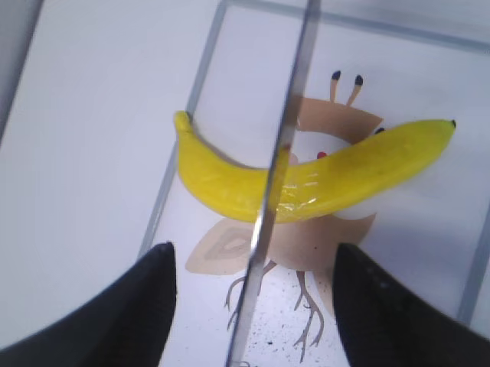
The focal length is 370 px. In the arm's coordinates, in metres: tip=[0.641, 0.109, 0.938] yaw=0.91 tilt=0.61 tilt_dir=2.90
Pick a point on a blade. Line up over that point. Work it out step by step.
Blade: pixel (262, 229)
Where the gripper would land: (309, 258)
Gap right in the image: about -0.030 m
Gap up in the image: about 0.019 m
Image right, in the arm's axes = (cos(yaw), sin(yaw)) = (cos(0.91), sin(0.91)) = (0.614, 0.790)
Image up, in the arm's axes = (-sin(yaw), cos(yaw)) = (-0.790, 0.614)
Move = gap right * image right + gap up * image up = -0.030 * (0.614, 0.790) + 0.019 * (-0.790, 0.614) = (-0.033, -0.012) m
New position = tip + move = (0.641, 0.109) + (-0.033, -0.012) = (0.608, 0.097) m
Length of the move = sqrt((-0.033)^2 + (-0.012)^2) = 0.035 m
Lined up before moving (within 0.02 m)? 0.035 >= 0.02, so no
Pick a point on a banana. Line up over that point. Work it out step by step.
Banana: pixel (322, 186)
Where the gripper would land: (309, 258)
Gap right in the image: about 0.013 m
Gap up in the image: about 0.045 m
Image right, in the arm's axes = (cos(yaw), sin(yaw)) = (cos(0.91), sin(0.91)) = (0.614, 0.790)
Image up, in the arm's axes = (-sin(yaw), cos(yaw)) = (-0.790, 0.614)
Move = gap right * image right + gap up * image up = 0.013 * (0.614, 0.790) + 0.045 * (-0.790, 0.614) = (-0.028, 0.038) m
New position = tip + move = (0.641, 0.109) + (-0.028, 0.038) = (0.613, 0.147) m
Length of the move = sqrt((-0.028)^2 + 0.038^2) = 0.047 m
Lined up before moving (within 0.02 m)? 0.047 >= 0.02, so no
